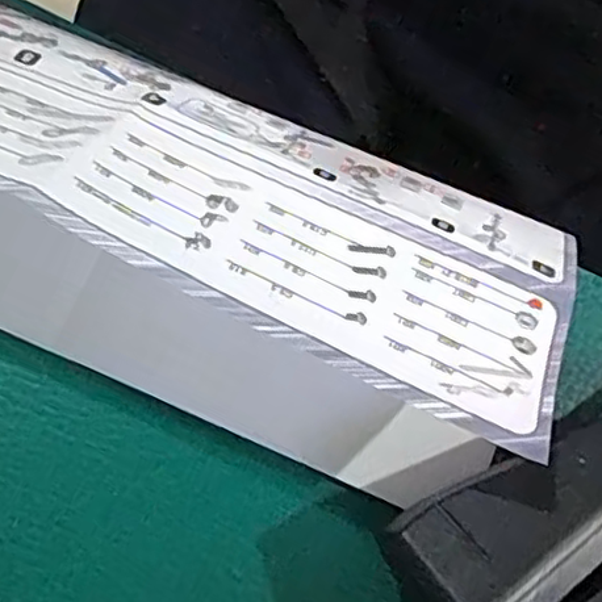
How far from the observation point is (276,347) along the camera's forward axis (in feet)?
0.664

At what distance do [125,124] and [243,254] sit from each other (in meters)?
0.046

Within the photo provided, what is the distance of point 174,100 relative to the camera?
206 mm

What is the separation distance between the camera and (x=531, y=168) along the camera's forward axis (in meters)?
0.370

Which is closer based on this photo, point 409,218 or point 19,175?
point 19,175

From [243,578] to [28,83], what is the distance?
13.3 centimetres

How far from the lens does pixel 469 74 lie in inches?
14.27

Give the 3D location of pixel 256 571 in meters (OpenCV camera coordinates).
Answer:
(-0.011, 0.066, 0.192)

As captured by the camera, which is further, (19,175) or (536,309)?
(536,309)

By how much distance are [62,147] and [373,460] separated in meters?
0.105

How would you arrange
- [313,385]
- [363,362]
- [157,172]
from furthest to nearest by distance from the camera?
1. [313,385]
2. [157,172]
3. [363,362]

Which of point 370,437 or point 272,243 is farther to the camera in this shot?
point 370,437

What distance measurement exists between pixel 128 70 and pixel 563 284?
0.410 feet

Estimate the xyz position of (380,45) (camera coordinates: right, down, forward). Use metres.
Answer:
(0.036, -0.117, 0.362)

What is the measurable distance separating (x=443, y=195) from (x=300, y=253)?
0.053 metres

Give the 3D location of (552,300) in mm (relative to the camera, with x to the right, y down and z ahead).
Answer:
(59, 0, 187)

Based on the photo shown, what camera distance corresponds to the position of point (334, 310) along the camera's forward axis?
0.552 ft

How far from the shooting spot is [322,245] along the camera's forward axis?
0.594 feet

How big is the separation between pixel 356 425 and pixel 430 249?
4.8cm

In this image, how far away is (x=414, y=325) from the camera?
0.562 feet

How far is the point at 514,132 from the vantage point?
0.368 m

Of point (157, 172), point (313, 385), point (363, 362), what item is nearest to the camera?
point (363, 362)

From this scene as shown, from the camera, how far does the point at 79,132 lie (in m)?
0.181
